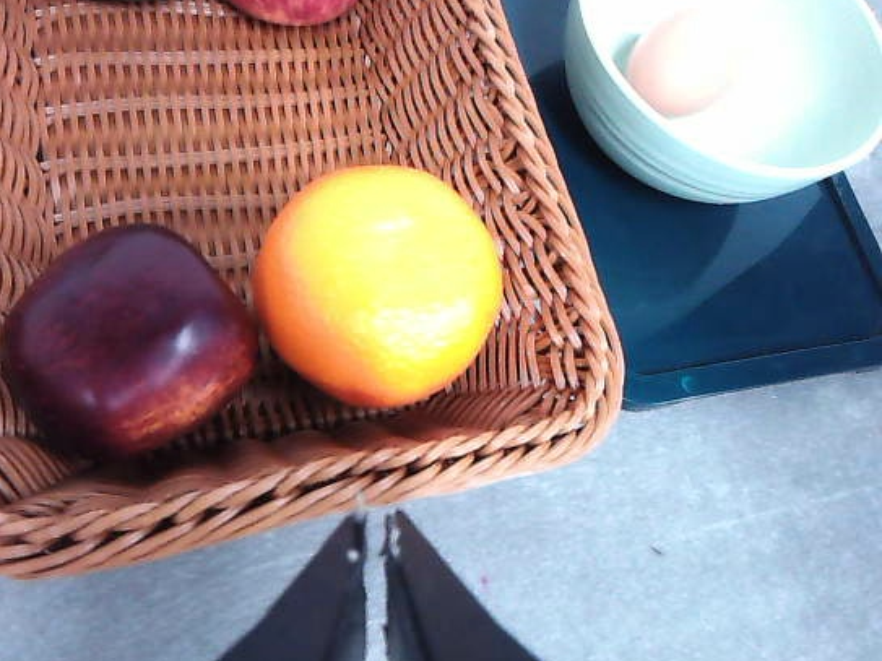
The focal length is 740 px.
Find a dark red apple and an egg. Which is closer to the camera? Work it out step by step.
Dark red apple: pixel (129, 341), depth ~ 18.8 cm
Egg: pixel (684, 62), depth ~ 34.7 cm
Depths: 18.8 < 34.7
Closer to the camera: dark red apple
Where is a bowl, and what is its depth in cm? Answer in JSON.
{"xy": [801, 116], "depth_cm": 32.9}
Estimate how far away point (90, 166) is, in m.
0.265
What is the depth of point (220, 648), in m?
0.232
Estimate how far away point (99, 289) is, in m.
0.190
